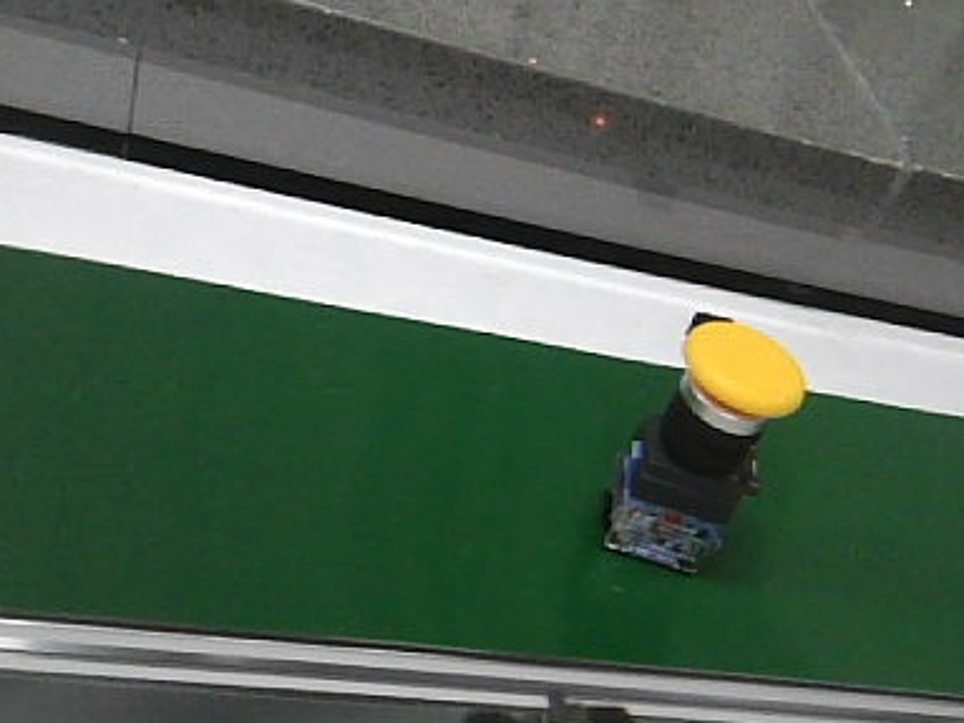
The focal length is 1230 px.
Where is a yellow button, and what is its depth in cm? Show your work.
Position in the image: (741, 366)
Edges: (684, 340), (801, 399)
Apparent size = √((801 - 684)² + (399 - 340)²) = 131 px
True size ≈ 3.8 cm
Depth = focal length · true size / apparent size = 1230 · 3.8 / 131 = 35.7 cm
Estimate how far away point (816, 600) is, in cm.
40.6
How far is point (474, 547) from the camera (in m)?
0.374
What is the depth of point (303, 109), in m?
0.577
